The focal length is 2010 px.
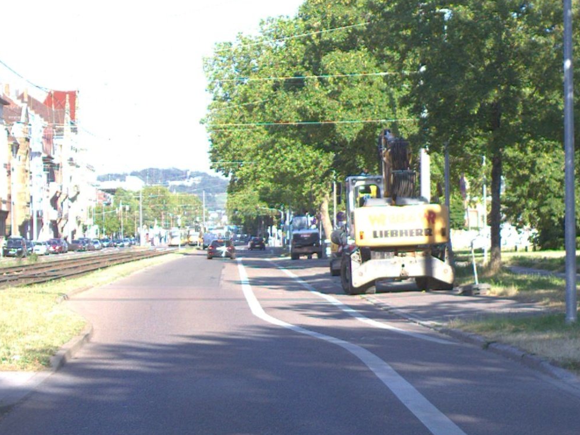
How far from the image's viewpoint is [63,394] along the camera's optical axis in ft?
60.7

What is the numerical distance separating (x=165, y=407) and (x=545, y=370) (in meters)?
6.47

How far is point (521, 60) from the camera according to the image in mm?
60030

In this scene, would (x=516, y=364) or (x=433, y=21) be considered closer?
(x=516, y=364)

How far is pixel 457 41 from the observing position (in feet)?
202

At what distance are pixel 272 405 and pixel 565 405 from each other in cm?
269

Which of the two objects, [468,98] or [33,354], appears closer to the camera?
[33,354]

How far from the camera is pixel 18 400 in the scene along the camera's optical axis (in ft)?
57.1

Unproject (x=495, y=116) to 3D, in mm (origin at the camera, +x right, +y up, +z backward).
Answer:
(6008, 2908, -58763)

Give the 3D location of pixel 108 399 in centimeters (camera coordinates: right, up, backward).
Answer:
(-163, -162, -1800)

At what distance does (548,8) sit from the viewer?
5720cm

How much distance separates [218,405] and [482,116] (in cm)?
4166

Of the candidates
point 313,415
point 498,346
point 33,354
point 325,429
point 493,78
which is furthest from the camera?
point 493,78

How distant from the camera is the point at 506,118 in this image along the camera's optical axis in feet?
192

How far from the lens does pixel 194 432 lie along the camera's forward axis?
49.9 ft

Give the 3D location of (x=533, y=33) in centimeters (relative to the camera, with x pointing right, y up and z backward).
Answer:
(682, 512, -5646)

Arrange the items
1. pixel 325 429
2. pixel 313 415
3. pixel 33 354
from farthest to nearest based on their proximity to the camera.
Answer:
pixel 33 354, pixel 313 415, pixel 325 429

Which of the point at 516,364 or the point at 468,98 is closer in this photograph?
the point at 516,364

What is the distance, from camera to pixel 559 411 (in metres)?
17.4

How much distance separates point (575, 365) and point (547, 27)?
118ft

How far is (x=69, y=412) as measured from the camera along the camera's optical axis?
16.6 metres

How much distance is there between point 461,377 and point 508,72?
36412 millimetres

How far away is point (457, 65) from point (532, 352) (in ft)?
114
